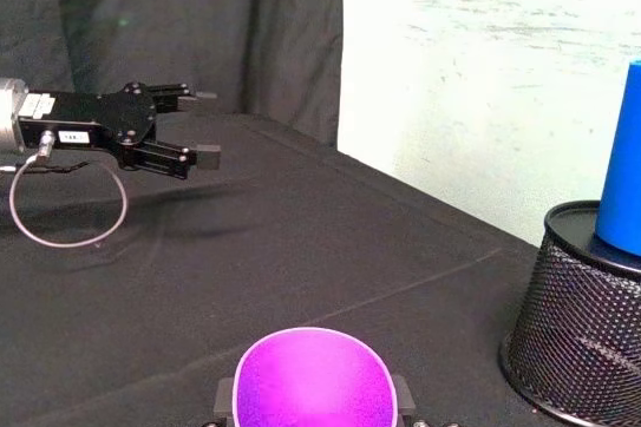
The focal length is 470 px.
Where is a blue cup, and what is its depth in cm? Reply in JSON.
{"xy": [632, 162], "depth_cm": 20.6}
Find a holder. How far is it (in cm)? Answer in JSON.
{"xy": [593, 339], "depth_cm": 22.5}
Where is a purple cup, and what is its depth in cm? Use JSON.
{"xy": [313, 408], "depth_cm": 17.6}
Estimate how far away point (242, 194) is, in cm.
52.7
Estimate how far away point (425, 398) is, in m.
0.27
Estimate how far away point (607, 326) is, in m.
0.22
